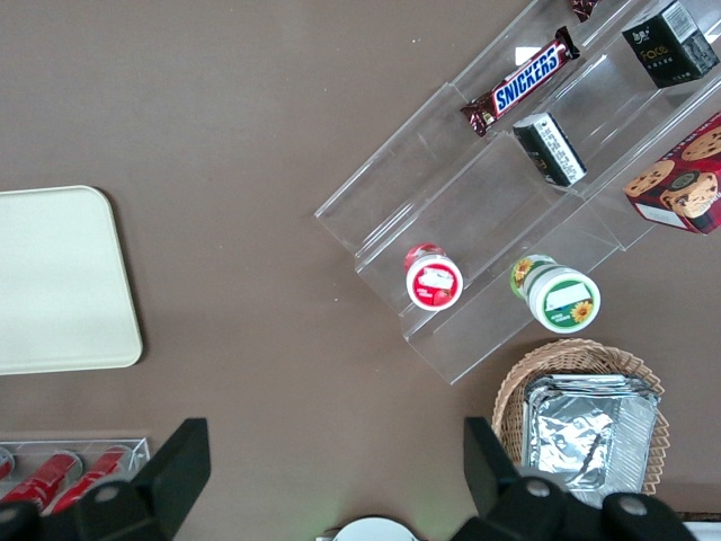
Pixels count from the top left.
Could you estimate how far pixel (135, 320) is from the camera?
623 millimetres
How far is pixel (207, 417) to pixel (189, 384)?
75 millimetres
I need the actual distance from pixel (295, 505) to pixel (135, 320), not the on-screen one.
369 millimetres
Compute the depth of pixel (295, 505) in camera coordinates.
695 millimetres
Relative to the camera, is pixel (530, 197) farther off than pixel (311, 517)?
Nope
